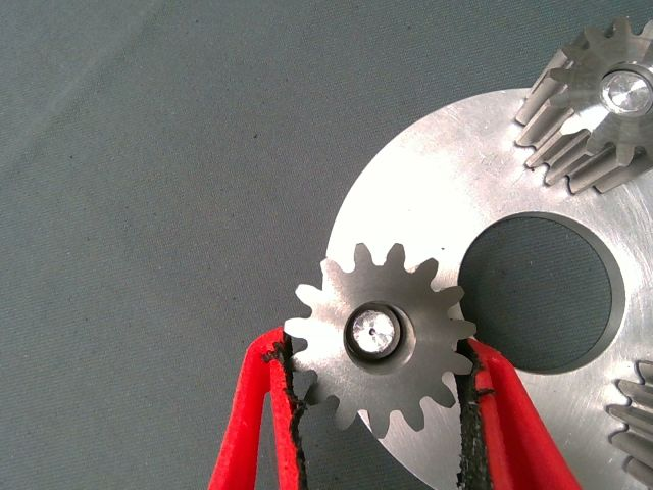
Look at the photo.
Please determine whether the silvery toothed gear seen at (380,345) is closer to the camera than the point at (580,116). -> Yep
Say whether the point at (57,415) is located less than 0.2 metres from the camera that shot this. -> Yep
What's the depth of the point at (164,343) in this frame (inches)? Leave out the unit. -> 5.6
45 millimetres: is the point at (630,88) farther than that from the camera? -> Yep
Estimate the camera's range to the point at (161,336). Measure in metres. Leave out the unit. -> 0.142
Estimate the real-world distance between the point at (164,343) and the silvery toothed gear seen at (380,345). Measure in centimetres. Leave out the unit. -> 9.1
